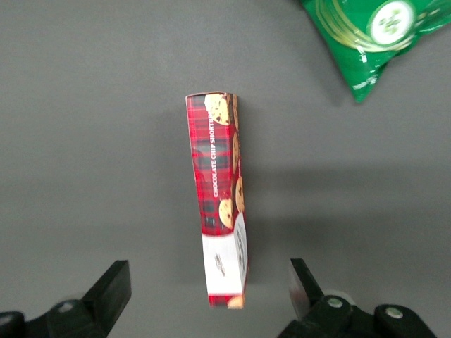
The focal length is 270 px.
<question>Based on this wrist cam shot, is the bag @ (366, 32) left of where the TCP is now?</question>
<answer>No.</answer>
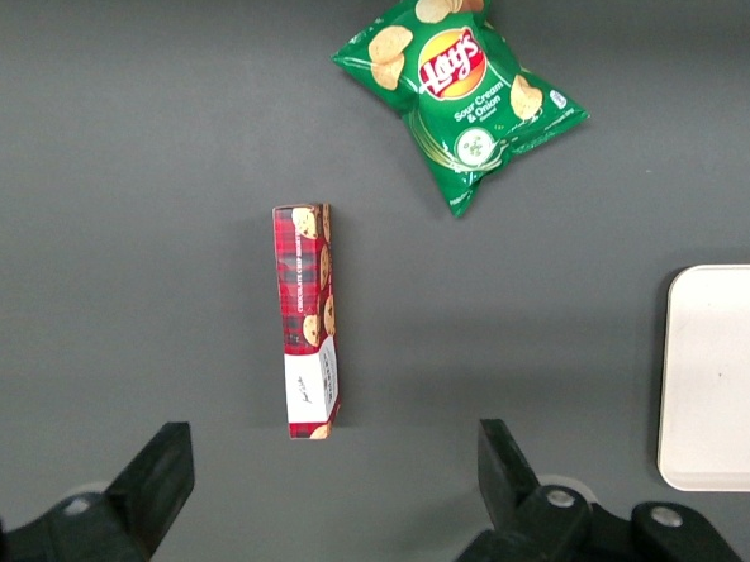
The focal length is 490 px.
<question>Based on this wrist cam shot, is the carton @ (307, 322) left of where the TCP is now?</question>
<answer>Yes.</answer>
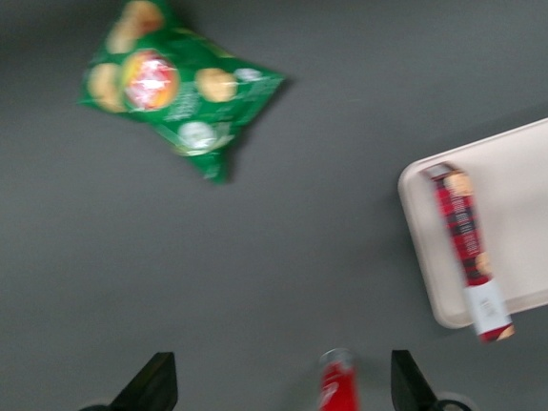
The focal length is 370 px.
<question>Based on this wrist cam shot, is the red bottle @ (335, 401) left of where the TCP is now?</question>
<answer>No.</answer>
